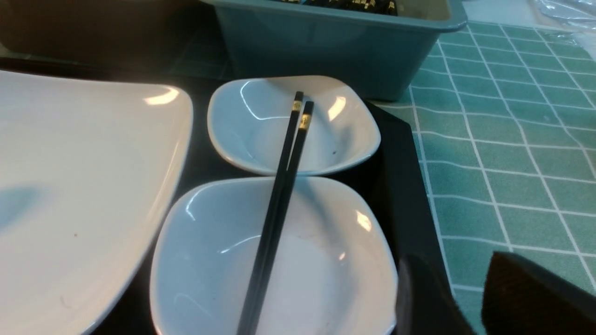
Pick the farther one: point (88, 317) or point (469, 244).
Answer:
Point (469, 244)
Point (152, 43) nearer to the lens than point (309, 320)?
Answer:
No
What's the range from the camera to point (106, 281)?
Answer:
Approximately 23.5 centimeters
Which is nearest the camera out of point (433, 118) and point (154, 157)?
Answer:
Point (154, 157)
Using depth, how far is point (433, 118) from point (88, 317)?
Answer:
Approximately 32.0 centimeters
